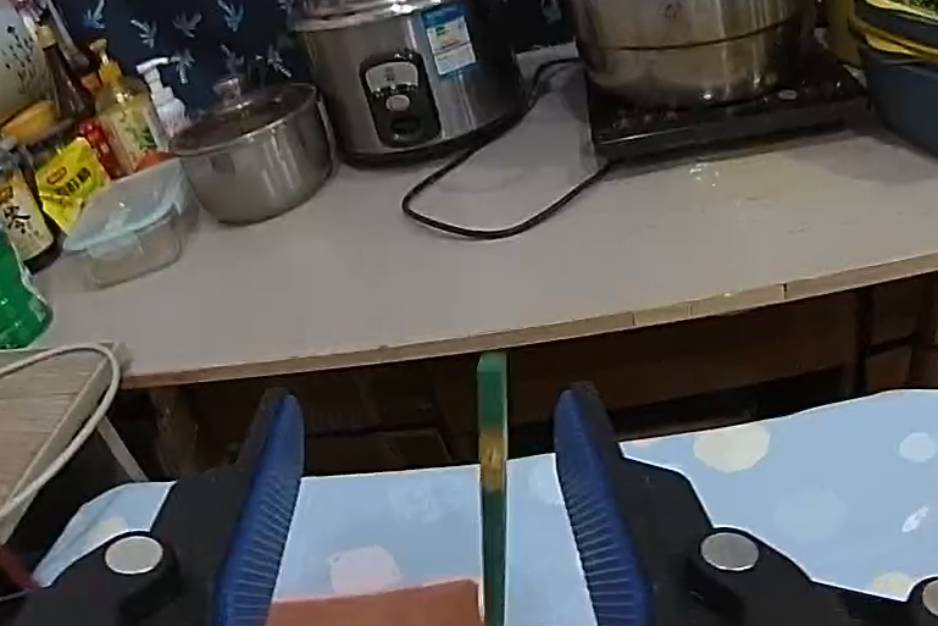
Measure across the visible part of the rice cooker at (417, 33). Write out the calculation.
Actual size ≈ 22.3 cm
Endpoints: (306, 56), (501, 17)
Apparent size = √((501 − 306)² + (56 − 17)²) = 199 px
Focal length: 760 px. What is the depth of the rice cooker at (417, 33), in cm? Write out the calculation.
Depth = focal length × actual size ÷ apparent size = 760 × 22.3 ÷ 199 = 85.2 cm
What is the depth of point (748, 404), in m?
0.70
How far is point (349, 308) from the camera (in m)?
0.64
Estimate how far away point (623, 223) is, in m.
0.64
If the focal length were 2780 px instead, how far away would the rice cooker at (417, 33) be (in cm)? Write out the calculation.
Depth = focal length × actual size ÷ apparent size = 2780 × 22.3 ÷ 199 = 311.5 cm
